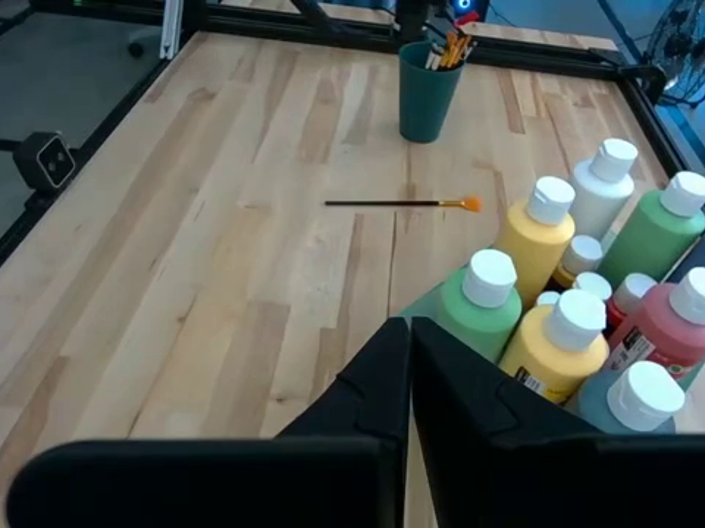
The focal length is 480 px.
Question: Estimate the camera's range to pixel (542, 238). (in centimetres)
Answer: ~32.2 centimetres

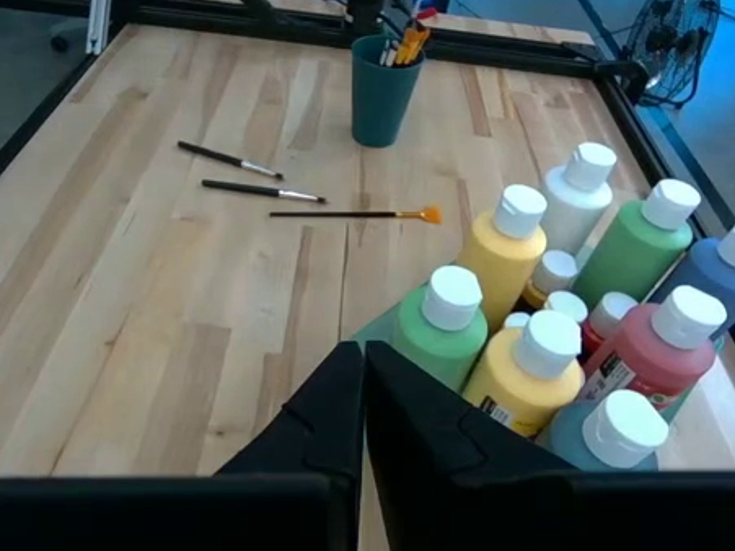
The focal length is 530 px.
Question: Estimate the camera's range to pixel (551, 67). (in centimetres)
Answer: ~83.2 centimetres

